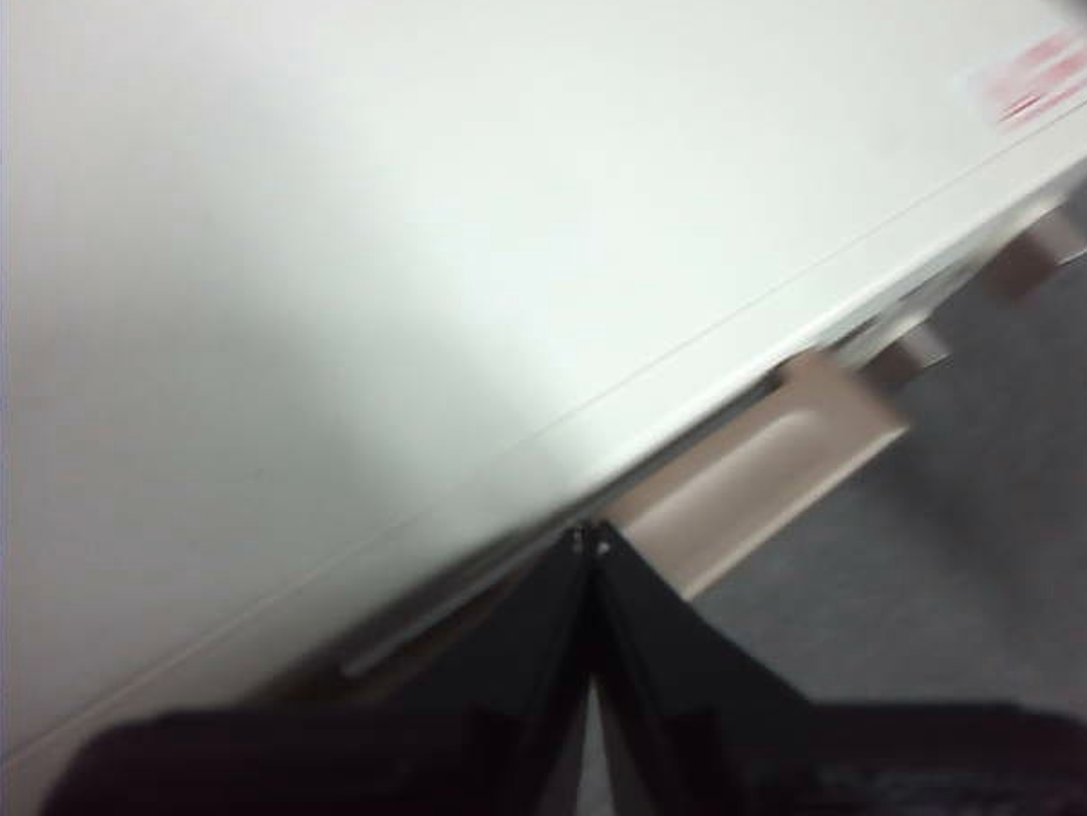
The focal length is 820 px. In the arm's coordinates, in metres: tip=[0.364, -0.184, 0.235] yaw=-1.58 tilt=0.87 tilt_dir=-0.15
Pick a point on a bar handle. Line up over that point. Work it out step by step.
Bar handle: at (767, 471)
Where the gripper would land: (579, 607)
Gap right in the image ≈ 0.040 m
Gap up in the image ≈ 0.030 m
Image right, in the arm's axes = (cos(yaw), sin(yaw)) = (cos(-1.58), sin(-1.58)) = (-0.009, -1.000)
Image up, in the arm's axes = (-sin(yaw), cos(yaw)) = (1.000, -0.009)
Move = gap right * image right + gap up * image up = 0.040 * (-0.009, -1.000) + 0.030 * (1.000, -0.009) = (0.030, -0.040) m
New position = tip + move = (0.364, -0.184) + (0.030, -0.040) = (0.394, -0.224) m
Distance to move = sqrt(0.030^2 + (-0.040)^2) = 0.050 m
Lined up before moving (within 0.02 m)? 0.050 >= 0.02, so no
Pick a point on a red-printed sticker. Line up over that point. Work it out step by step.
Red-printed sticker: at (1055, 78)
Where the gripper would land: (579, 607)
Gap right in the image ≈ 0.123 m
Gap up in the image ≈ 0.137 m
Image right, in the arm's axes = (cos(yaw), sin(yaw)) = (cos(-1.58), sin(-1.58)) = (-0.009, -1.000)
Image up, in the arm's axes = (-sin(yaw), cos(yaw)) = (1.000, -0.009)
Move = gap right * image right + gap up * image up = 0.123 * (-0.009, -1.000) + 0.137 * (1.000, -0.009) = (0.136, -0.124) m
New position = tip + move = (0.364, -0.184) + (0.136, -0.124) = (0.500, -0.308) m
Distance to move = sqrt(0.136^2 + (-0.124)^2) = 0.184 m
Lined up before moving (within 0.02 m)? 0.184 >= 0.02, so no
